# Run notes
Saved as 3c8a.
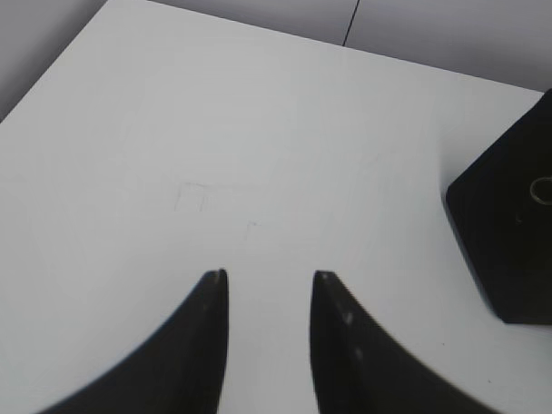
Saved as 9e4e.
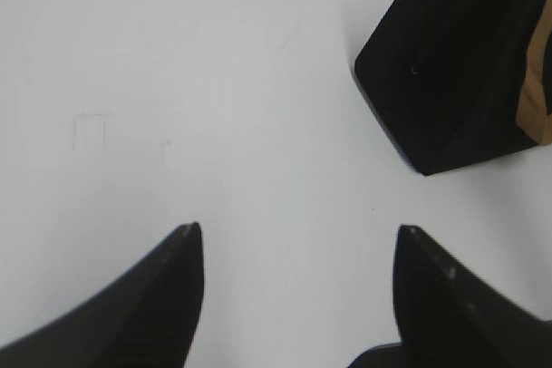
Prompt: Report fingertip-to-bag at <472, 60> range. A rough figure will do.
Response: 249 mm.

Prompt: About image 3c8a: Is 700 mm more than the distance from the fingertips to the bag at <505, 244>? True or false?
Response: True.

